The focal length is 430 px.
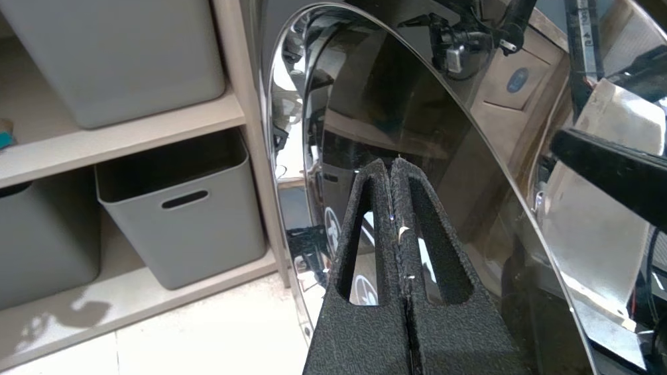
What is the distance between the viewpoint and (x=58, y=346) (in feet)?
2.861

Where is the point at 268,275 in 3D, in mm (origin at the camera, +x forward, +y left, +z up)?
(990, 148, -203)

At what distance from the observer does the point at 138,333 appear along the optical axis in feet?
2.965

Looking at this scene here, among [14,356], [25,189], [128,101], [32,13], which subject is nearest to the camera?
[32,13]

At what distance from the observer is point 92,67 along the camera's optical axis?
60.0 centimetres

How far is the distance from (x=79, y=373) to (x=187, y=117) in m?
0.570

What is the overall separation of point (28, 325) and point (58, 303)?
0.063 meters

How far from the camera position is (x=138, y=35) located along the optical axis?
59.2cm

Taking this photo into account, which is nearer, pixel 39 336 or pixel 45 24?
pixel 45 24

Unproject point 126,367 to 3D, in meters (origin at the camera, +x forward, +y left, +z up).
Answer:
(0.856, 0.407, -0.356)

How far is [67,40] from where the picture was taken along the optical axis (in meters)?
0.565

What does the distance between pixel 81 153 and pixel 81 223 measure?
0.339 meters

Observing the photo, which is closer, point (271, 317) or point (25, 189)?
point (25, 189)

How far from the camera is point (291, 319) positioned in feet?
2.994

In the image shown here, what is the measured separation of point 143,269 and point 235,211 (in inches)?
11.83

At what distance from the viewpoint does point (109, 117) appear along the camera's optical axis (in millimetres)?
660

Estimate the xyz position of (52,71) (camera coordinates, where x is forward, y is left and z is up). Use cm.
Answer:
(58.5, 37.5, 15.6)

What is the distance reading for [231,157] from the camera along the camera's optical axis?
906 mm

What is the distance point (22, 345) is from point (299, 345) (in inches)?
21.31

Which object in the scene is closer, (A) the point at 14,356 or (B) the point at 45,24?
(B) the point at 45,24

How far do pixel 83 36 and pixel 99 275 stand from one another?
578 millimetres

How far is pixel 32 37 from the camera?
548mm

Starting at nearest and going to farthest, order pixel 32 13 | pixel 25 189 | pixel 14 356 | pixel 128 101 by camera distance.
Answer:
pixel 32 13
pixel 128 101
pixel 25 189
pixel 14 356
